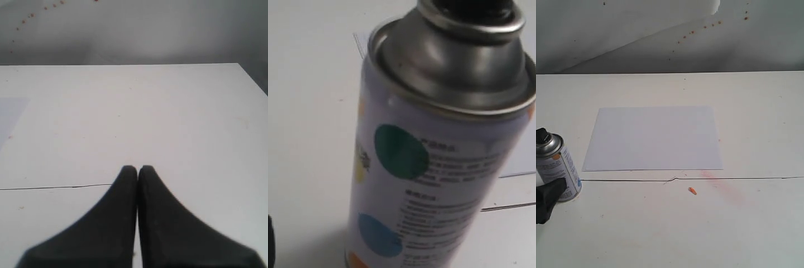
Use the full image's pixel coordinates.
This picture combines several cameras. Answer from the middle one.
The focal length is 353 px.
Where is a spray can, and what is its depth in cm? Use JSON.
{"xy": [430, 180], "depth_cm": 11.6}
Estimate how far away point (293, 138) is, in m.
0.26
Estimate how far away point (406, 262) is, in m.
0.15
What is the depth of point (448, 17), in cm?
9.6
